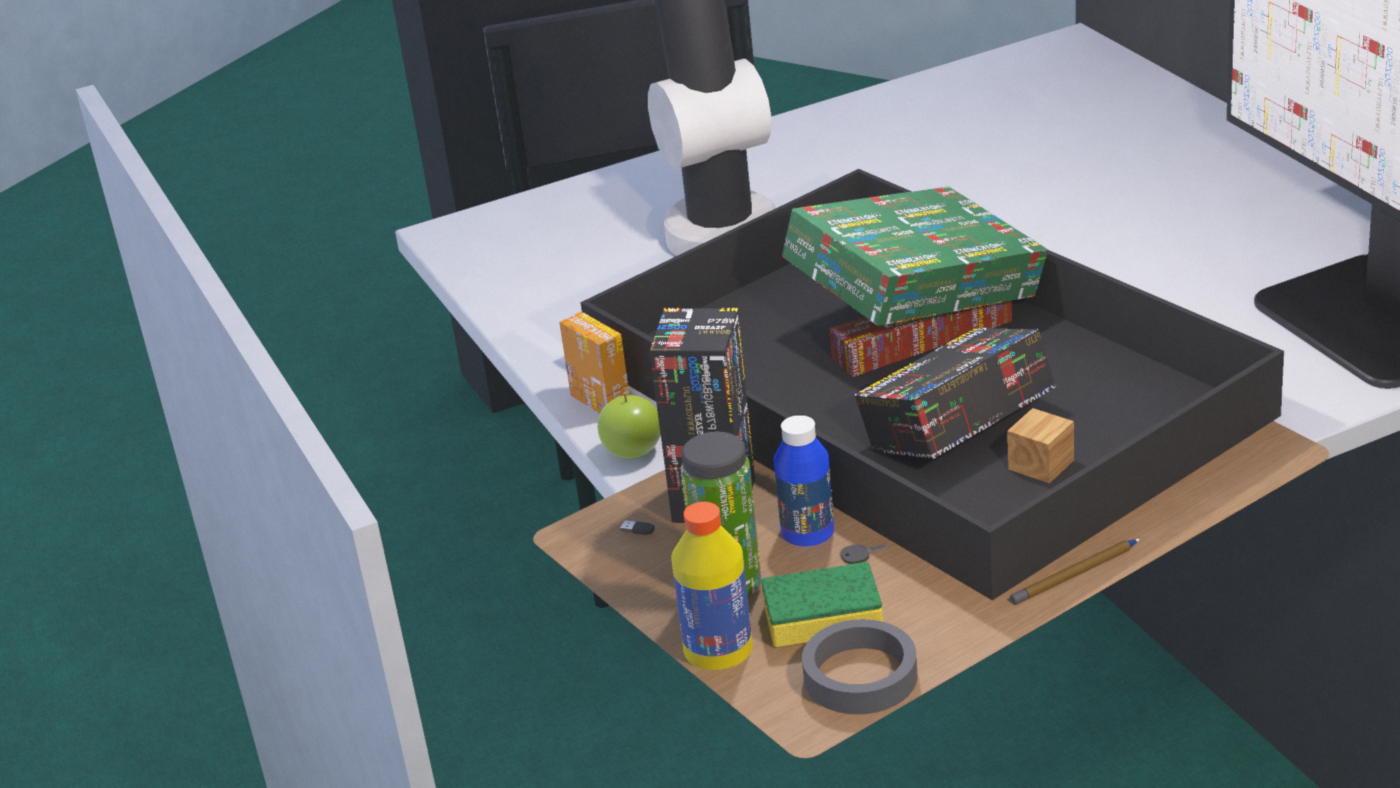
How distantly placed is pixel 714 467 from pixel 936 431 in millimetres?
281

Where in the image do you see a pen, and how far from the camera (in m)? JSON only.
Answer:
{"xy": [1071, 571], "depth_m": 1.954}

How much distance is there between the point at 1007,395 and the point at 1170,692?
49.43 inches

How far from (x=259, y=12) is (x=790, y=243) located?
12.146 feet

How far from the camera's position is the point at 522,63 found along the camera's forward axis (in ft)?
11.337

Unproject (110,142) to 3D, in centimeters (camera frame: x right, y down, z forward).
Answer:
(-61.6, -26.3, 229.2)

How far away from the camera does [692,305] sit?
7.923 feet

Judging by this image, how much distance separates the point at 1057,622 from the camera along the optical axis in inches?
133.68

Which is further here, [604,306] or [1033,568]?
[604,306]

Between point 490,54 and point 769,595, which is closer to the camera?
point 769,595

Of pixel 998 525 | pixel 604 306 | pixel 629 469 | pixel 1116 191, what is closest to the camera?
pixel 998 525

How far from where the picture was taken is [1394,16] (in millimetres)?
2087

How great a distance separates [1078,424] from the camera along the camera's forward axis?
2.158 meters

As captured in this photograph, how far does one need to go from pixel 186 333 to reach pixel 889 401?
0.707 meters

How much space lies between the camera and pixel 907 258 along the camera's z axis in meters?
2.202

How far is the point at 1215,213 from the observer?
2.496 m

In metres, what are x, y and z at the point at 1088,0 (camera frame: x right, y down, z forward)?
(0.521, -0.528, 2.943)

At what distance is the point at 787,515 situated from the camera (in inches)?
79.84
